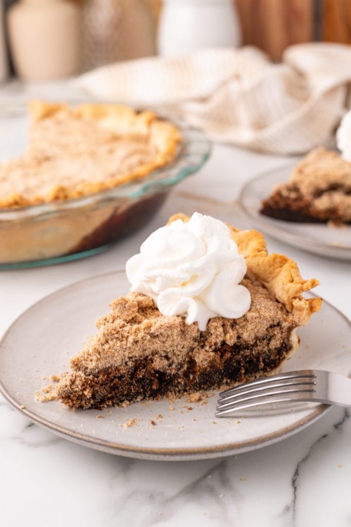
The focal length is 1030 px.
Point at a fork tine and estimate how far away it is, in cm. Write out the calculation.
Location: (267, 401)
Edge pixels: (215, 414), (322, 400)
Span in the image = sqrt((322 - 215)^2 + (414 - 400)^2) = 108 px
Actual span: about 4.2 cm
Depth = focal length * actual span / span in the image = 1030 * 4.2 / 108 = 40.1 cm
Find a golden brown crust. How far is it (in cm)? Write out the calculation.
Location: (273, 273)
Edge pixels: (180, 213), (315, 311)
Span in the image = sqrt((315 - 180)^2 + (311 - 213)^2) = 167 px
Actual span: about 7.3 cm
Depth = focal length * actual span / span in the image = 1030 * 7.3 / 167 = 45.0 cm
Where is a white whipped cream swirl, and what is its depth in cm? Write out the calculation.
Location: (192, 271)
Edge pixels: (140, 250), (250, 295)
Span in the image = sqrt((250 - 140)^2 + (295 - 250)^2) = 119 px
Actual span: about 4.9 cm
Depth = focal length * actual span / span in the image = 1030 * 4.9 / 119 = 42.4 cm
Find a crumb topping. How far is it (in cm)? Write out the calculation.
Location: (173, 333)
Edge pixels: (72, 357), (291, 316)
Span in the image = sqrt((291 - 72)^2 + (357 - 316)^2) = 223 px
Actual span: about 9.1 cm
Depth = focal length * actual span / span in the image = 1030 * 9.1 / 223 = 42.0 cm
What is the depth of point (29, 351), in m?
0.437
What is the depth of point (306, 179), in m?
0.588
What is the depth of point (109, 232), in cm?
55.2
